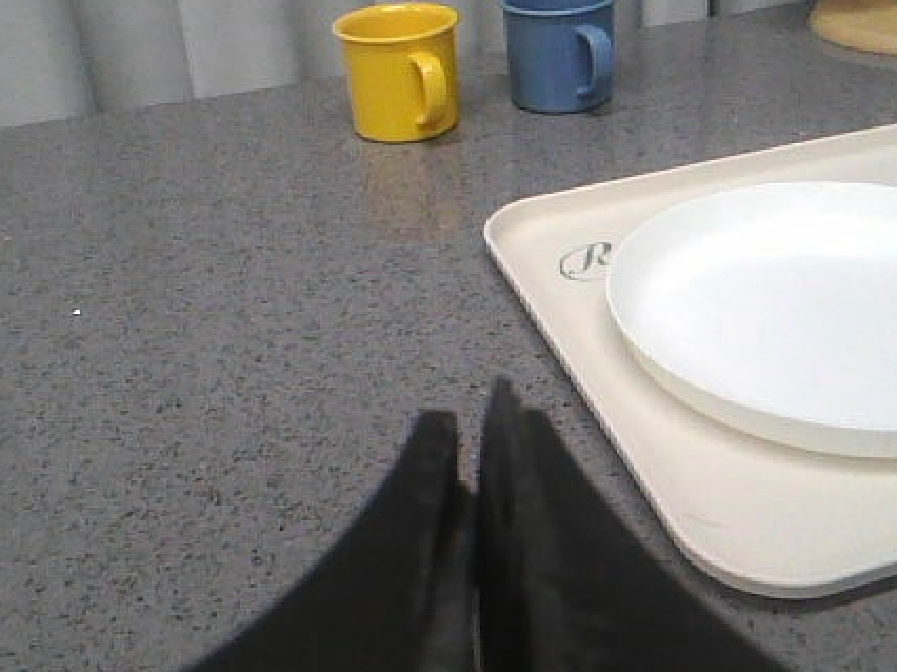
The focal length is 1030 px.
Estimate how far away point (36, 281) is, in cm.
50.9
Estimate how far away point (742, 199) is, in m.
0.49
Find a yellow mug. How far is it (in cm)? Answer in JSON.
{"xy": [394, 43], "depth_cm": 59.9}
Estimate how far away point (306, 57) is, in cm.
75.8
